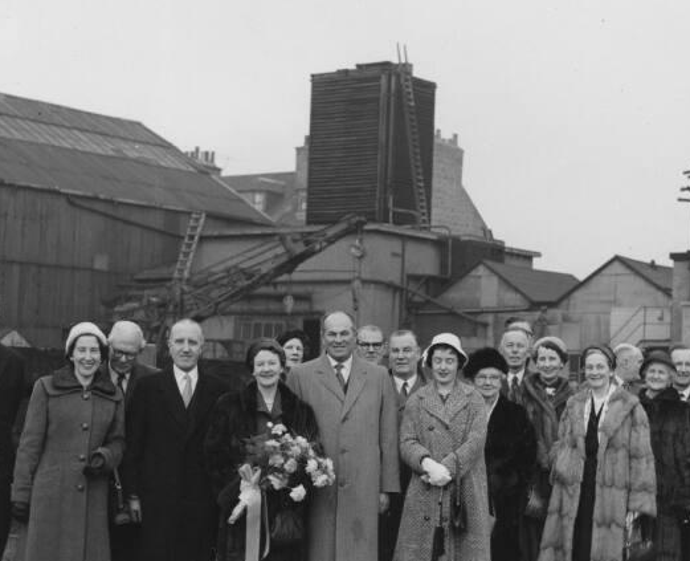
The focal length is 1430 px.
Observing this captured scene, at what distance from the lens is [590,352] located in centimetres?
964

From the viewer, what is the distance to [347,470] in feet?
29.6

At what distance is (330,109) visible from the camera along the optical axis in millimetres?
50866

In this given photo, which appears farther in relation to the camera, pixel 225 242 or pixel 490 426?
pixel 225 242

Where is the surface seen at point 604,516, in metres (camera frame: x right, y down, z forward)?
(1.74, 1.58, 9.46)

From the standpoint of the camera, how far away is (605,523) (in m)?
9.45

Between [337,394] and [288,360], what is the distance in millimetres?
1280

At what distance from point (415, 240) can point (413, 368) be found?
37880mm

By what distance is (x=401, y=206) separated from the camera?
5053cm

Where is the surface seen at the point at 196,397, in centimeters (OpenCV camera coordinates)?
(-92, 72, 886)

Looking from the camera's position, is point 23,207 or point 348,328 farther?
point 23,207

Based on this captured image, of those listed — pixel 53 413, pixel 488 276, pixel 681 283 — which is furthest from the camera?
pixel 488 276

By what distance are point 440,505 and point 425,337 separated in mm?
38515

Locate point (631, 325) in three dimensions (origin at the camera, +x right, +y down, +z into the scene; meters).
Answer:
(8.90, 1.40, 44.09)

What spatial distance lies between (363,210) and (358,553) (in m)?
41.4

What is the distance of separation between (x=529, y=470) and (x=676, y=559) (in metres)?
1.21

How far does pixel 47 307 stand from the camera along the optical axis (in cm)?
4496

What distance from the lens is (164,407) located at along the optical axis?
8.77 m

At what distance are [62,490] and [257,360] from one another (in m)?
1.40

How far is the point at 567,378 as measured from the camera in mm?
10273

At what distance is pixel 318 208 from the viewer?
5128cm

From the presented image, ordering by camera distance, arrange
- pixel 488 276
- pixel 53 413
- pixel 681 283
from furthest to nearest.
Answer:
pixel 488 276 → pixel 681 283 → pixel 53 413
